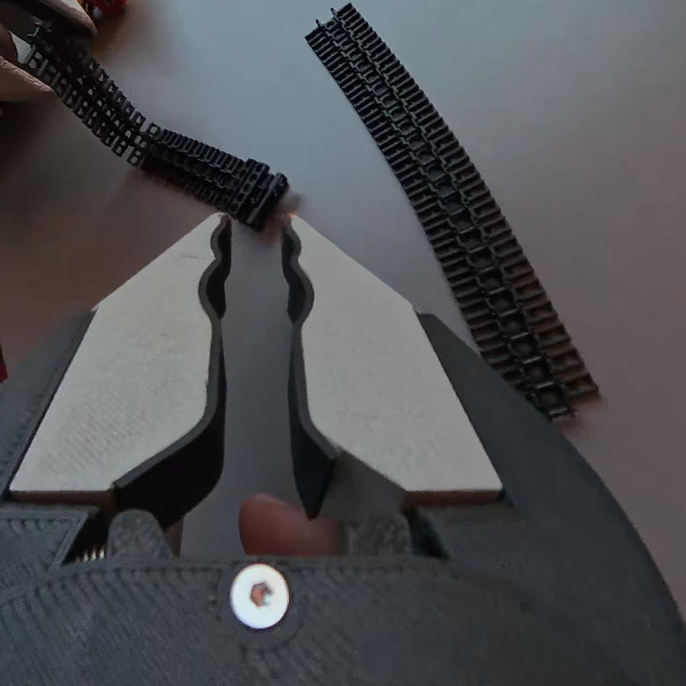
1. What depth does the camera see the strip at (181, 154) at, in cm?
17.7 cm
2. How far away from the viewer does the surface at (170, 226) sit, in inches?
7.2 in
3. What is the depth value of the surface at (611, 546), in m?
0.070 m
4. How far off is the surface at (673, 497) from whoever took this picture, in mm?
127 mm
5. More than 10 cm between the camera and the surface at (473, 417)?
Nope
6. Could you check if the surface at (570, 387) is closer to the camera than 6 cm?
Nope
